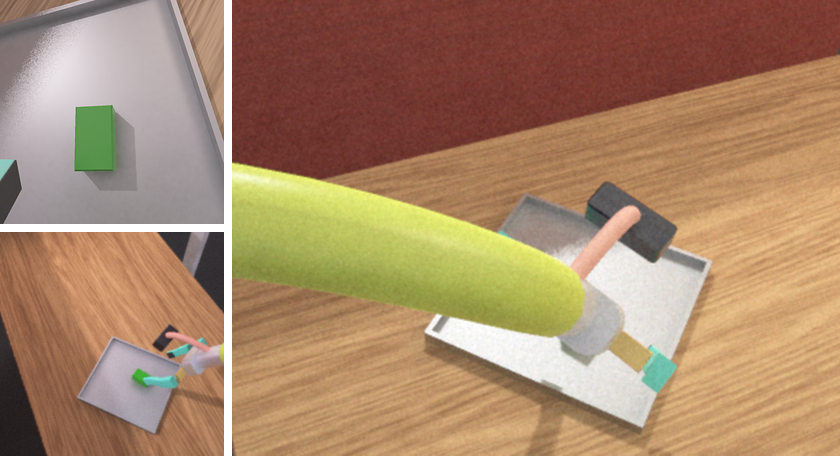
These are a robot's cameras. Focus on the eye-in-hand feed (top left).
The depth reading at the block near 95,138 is 145 millimetres.
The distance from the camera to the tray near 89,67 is 182 millimetres.
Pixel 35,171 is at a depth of 167 millimetres.
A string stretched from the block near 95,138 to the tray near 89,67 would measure 71 millimetres.
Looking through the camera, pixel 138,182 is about 155 millimetres away.
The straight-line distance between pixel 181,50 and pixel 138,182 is 116 millimetres.
